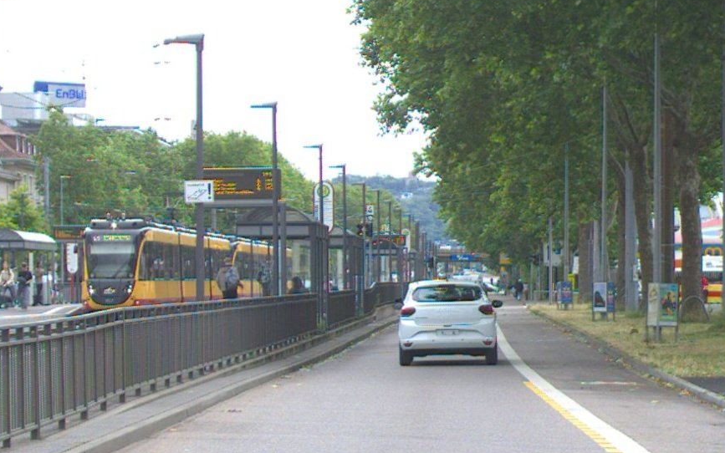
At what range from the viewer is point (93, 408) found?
2514 cm

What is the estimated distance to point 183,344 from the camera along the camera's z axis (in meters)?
32.1

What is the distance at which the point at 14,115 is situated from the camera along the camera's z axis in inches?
875

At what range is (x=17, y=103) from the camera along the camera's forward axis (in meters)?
22.1

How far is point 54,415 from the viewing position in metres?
23.0
